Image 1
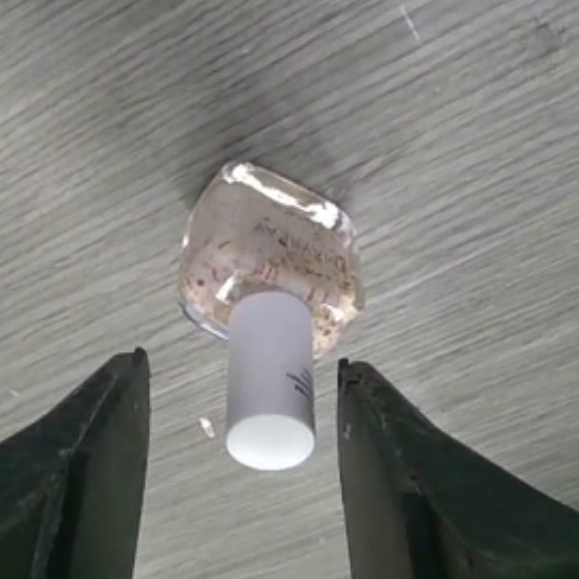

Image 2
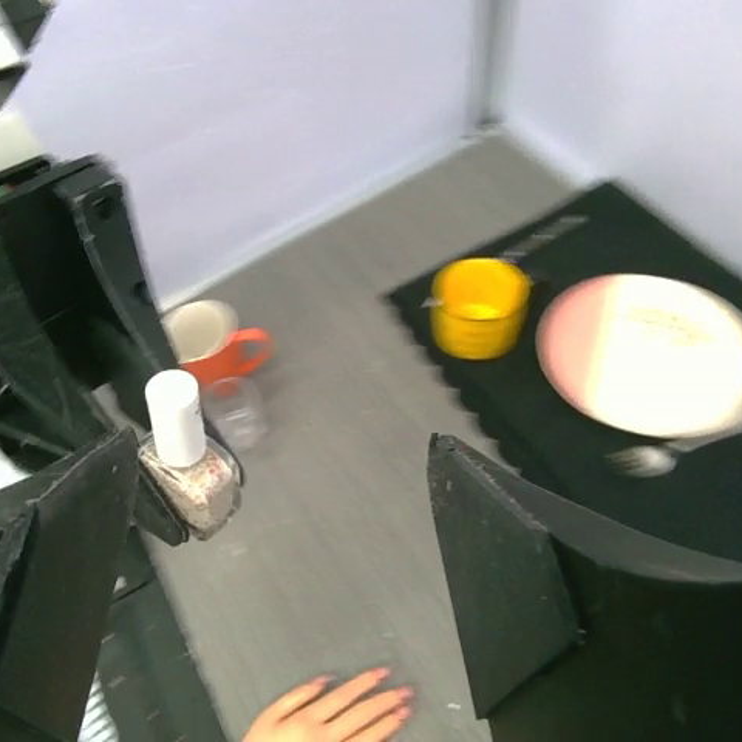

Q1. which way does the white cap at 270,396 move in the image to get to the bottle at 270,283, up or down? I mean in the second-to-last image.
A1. up

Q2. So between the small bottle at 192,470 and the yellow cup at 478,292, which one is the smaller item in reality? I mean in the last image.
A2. small bottle

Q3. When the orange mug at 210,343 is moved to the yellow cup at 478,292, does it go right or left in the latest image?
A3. right

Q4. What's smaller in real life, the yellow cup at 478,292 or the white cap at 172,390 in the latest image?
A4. white cap

